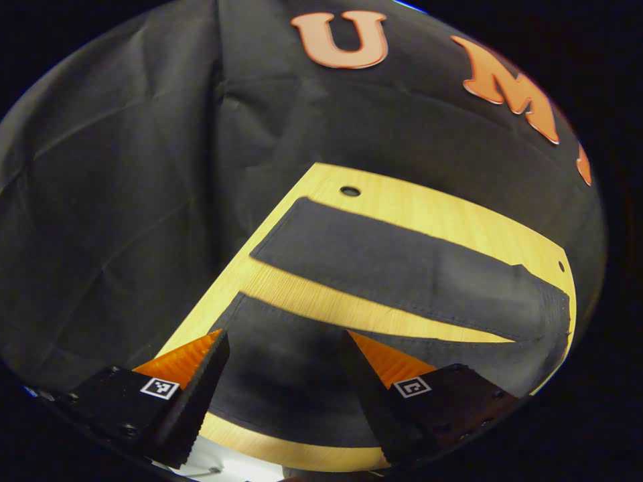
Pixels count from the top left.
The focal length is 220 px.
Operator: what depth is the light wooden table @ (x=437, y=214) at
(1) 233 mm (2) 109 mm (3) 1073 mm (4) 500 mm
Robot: (4) 500 mm
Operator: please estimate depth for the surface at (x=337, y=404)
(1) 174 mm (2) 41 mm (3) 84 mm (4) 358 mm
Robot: (1) 174 mm
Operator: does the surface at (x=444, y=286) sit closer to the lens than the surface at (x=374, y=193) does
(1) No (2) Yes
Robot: (2) Yes
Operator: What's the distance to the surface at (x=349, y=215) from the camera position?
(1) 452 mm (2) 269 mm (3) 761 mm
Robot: (1) 452 mm
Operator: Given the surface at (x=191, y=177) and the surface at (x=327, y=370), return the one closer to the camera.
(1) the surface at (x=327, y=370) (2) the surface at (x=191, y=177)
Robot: (1) the surface at (x=327, y=370)
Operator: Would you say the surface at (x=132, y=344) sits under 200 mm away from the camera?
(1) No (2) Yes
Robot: (1) No
